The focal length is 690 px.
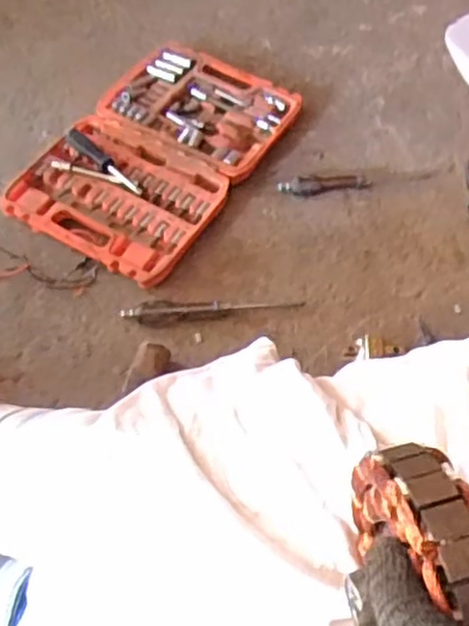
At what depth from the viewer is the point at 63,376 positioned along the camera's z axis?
2.580 feet

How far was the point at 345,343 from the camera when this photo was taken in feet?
2.662

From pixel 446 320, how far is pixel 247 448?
476 mm

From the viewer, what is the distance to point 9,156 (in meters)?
0.946

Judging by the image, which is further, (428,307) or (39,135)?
(39,135)

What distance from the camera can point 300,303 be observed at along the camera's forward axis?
0.831 metres

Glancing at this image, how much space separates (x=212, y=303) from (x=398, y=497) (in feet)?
1.773

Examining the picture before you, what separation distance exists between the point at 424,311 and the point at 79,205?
446 millimetres

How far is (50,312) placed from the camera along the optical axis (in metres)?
0.820

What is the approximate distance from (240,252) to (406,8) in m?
0.530

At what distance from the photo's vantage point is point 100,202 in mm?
876

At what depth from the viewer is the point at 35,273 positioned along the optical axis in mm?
842

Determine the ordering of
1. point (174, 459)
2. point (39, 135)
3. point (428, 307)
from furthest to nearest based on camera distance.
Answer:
1. point (39, 135)
2. point (428, 307)
3. point (174, 459)

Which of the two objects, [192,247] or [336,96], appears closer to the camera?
[192,247]

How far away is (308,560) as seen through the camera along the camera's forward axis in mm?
386

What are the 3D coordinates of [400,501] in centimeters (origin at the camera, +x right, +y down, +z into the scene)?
(7.1, 8.0, 29.3)

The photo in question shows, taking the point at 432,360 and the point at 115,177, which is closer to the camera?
the point at 432,360

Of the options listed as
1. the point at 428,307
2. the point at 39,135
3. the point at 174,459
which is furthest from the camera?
the point at 39,135

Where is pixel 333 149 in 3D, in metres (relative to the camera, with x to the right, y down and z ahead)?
(0.138, -0.227, 0.952)

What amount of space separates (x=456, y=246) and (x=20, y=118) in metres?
0.622

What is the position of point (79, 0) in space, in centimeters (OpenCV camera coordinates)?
(-24.5, -49.7, 111.2)

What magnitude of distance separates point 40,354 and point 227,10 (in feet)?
2.047

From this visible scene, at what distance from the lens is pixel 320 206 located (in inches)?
35.59
